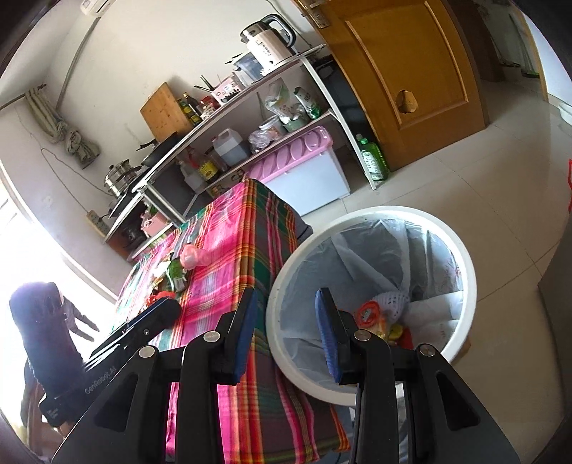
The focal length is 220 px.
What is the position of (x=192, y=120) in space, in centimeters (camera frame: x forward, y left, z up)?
(111.9, 56.6, 73.6)

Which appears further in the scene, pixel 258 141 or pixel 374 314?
pixel 258 141

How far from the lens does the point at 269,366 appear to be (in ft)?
0.664

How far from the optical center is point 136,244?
138.3cm

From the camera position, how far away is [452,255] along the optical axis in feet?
0.596

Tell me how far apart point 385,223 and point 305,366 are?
0.673ft

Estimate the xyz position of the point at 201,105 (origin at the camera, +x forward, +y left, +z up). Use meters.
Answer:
(1.069, 0.497, 0.806)

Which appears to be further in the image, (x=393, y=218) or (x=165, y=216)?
(x=165, y=216)

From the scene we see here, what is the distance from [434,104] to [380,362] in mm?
1216

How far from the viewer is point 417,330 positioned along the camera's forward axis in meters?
0.267

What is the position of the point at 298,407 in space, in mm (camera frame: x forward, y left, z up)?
(182, -14, -177)

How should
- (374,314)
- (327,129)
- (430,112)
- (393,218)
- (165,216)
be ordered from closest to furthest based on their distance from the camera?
(393,218)
(374,314)
(430,112)
(165,216)
(327,129)

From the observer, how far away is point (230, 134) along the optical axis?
1110 millimetres

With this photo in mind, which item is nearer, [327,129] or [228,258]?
[228,258]

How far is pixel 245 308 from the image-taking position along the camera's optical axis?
0.324 feet

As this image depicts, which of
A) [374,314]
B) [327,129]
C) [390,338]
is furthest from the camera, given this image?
[327,129]

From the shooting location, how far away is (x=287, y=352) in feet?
0.723

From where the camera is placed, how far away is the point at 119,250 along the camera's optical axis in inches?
52.75

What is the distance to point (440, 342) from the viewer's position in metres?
0.170

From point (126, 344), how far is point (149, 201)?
1.290 m

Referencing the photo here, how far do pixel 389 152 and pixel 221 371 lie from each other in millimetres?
1142

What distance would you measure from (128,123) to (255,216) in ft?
5.025

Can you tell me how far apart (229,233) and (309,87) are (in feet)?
3.602
